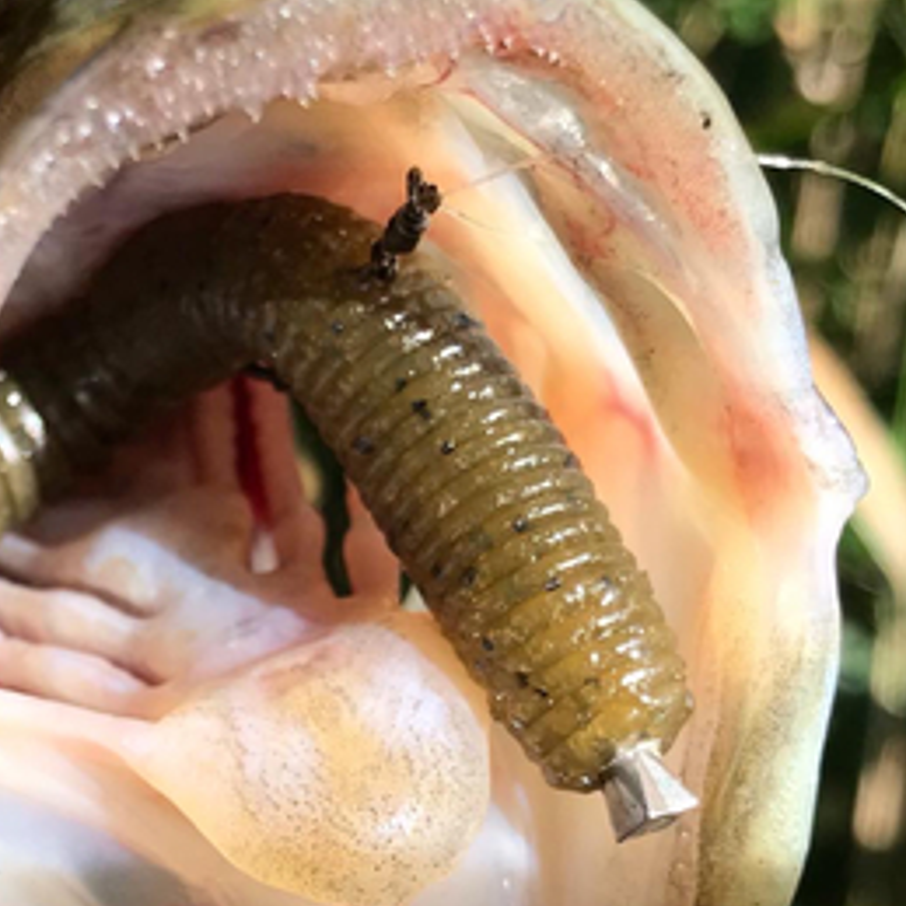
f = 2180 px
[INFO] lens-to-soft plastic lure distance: 104mm
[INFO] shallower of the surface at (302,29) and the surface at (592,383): the surface at (302,29)
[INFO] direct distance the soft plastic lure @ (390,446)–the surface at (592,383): 12mm
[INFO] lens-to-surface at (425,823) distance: 105mm
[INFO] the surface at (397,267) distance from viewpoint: 107mm
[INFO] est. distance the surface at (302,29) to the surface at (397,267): 22mm
